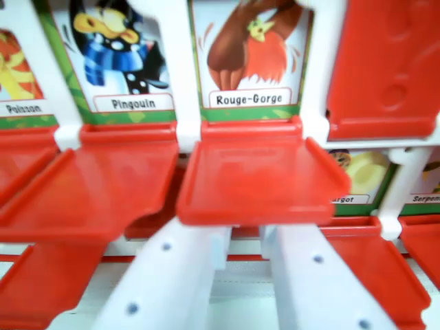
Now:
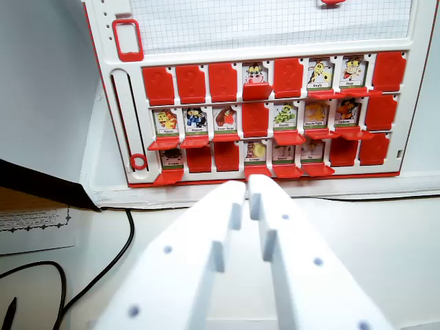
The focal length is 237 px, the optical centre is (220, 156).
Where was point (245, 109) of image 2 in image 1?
[367, 1]
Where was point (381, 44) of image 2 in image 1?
out of view
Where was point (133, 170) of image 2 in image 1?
out of view
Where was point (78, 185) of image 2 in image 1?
out of view
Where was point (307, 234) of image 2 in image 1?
on the gripper
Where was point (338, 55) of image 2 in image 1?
out of view
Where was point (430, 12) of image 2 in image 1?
out of view
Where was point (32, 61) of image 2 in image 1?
out of view
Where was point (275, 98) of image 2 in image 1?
out of view
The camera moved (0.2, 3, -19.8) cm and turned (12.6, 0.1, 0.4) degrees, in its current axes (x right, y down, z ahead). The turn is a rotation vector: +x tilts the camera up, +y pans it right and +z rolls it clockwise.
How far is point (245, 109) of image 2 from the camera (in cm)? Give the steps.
In image 1: (367, 1)
Lens distortion: small
With the camera's turn undone = (367, 1) rotated by (-12.6, -0.1, -0.4) degrees = (350, 66)
Shift in x = 350 − 245 = 105 px
Pixels from centre = 350 − 220 = 130 px
Depth = (focal length × move right − pixels from centre × move ahead) ÷ shift = (237 × 0.2 − 130 × (-19.8)) ÷ 105 = (47.4 − (-2574)) ÷ 105 = 2621.4 ÷ 105 = 25.0 cm
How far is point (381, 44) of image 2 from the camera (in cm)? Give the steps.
In image 1: out of view, so can't triangulate
Depth ≈ 22.3 cm
